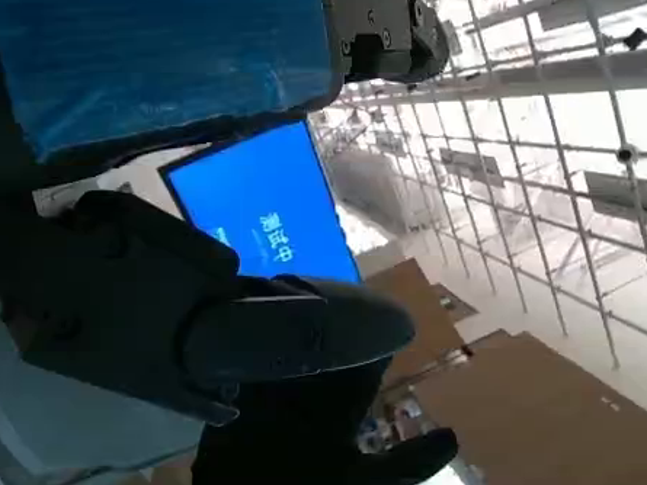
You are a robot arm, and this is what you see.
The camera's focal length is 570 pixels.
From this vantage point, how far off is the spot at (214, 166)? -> The depth is 131.8 cm.
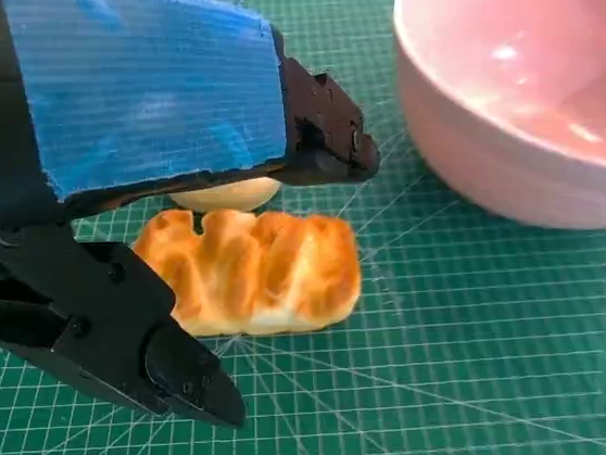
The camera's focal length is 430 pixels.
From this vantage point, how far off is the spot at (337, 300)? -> The depth is 19.6 cm.
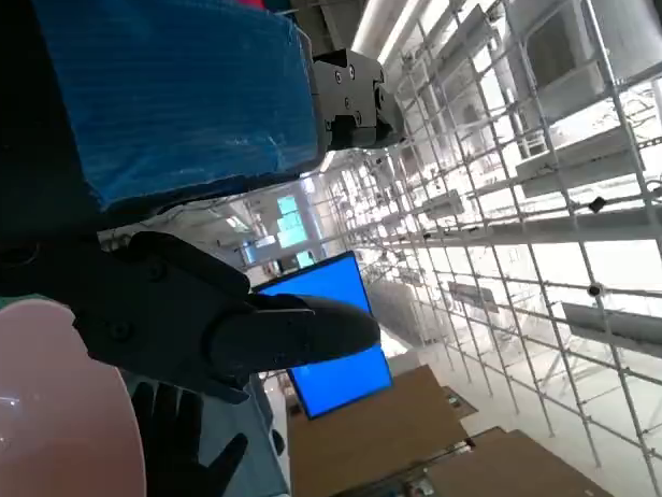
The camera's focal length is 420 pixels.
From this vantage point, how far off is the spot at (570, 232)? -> The depth is 315.9 cm.
